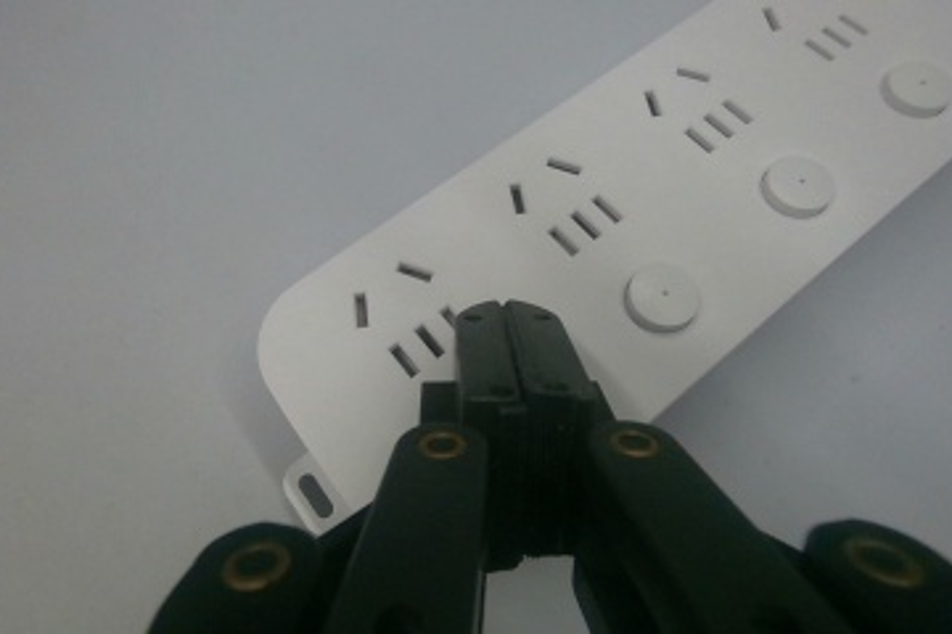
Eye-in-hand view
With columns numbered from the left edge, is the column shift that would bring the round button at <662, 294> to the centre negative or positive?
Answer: Negative.
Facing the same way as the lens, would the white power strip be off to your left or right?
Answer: Right.
